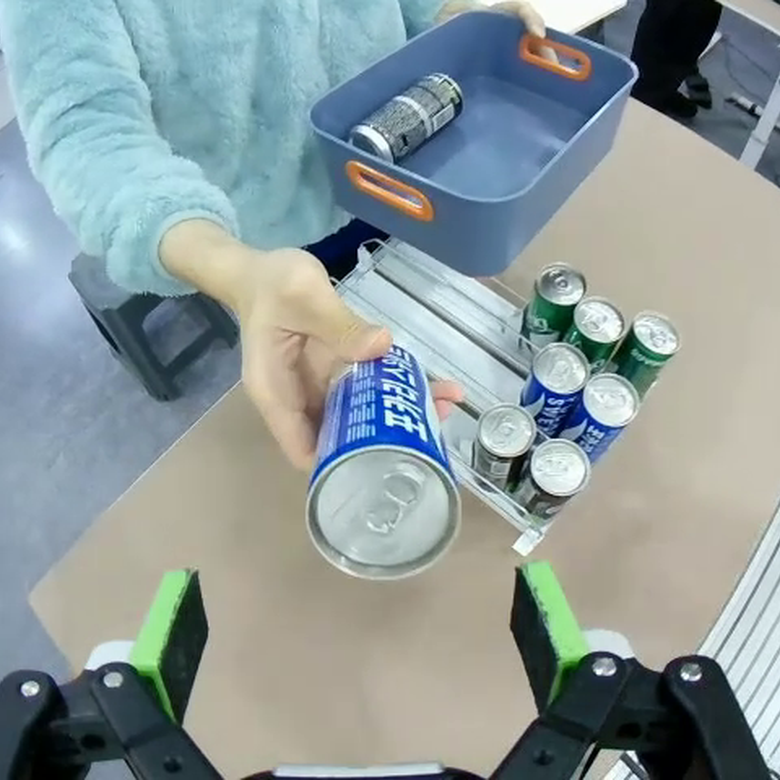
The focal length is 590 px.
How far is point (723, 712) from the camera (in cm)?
7.7
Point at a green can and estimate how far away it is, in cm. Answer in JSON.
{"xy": [558, 285], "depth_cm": 54.2}
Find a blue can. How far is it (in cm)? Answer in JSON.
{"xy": [608, 407], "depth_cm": 48.3}
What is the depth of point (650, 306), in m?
0.682
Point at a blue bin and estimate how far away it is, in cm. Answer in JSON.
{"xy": [472, 199], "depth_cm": 38.8}
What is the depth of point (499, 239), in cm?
42.5
